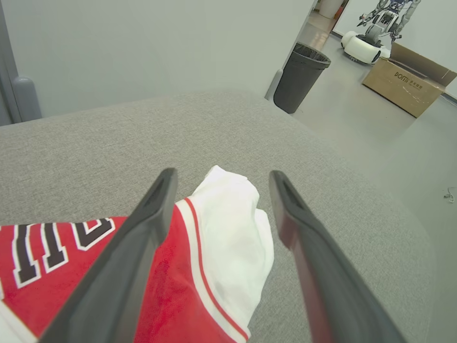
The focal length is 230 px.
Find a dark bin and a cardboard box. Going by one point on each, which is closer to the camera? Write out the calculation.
Dark bin: at (308, 62), depth ≈ 110.6 cm
Cardboard box: at (406, 77), depth ≈ 192.0 cm
Depths: 110.6 < 192.0
Answer: dark bin
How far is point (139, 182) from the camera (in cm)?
25.3
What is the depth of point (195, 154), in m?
0.313
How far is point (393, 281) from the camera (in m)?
0.281
